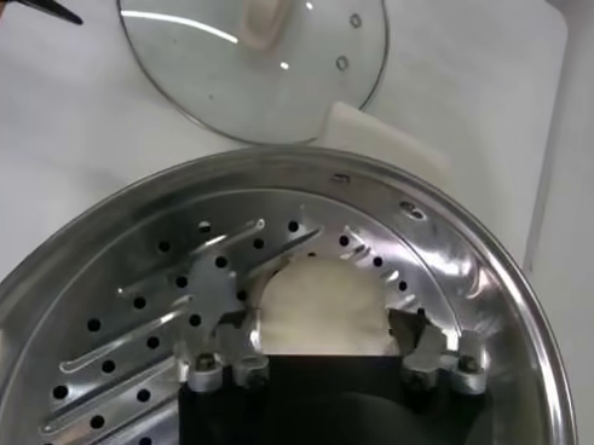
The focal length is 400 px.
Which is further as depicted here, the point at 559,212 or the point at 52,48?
the point at 559,212

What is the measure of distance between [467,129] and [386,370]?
1.294 feet

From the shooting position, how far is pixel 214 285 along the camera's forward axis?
0.247 metres

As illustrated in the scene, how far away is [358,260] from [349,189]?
47mm

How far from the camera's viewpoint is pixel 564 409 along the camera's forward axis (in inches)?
8.85

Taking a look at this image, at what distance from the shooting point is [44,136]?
35.0 cm

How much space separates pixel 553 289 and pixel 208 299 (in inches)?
15.53

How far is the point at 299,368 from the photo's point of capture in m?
0.152

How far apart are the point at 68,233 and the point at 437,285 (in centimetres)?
20.9

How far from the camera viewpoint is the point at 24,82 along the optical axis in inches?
13.80

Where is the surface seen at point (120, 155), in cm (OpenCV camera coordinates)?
(-16.1, -6.1, 36.4)

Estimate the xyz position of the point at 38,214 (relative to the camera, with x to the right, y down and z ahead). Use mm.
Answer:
(-222, -7, 342)

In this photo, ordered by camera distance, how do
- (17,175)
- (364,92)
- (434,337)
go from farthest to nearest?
(364,92)
(17,175)
(434,337)

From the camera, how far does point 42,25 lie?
359 millimetres

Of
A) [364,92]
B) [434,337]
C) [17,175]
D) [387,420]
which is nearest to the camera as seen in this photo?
[387,420]

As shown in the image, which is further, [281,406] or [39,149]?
[39,149]

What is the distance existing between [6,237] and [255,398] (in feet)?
1.006

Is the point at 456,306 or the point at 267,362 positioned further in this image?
the point at 456,306

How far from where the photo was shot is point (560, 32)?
527mm

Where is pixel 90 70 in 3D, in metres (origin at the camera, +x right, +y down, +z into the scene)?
(-0.190, -0.139, 0.365)

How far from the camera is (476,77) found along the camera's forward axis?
1.568ft

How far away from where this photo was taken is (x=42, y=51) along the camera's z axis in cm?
35.7

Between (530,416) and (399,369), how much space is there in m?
0.136
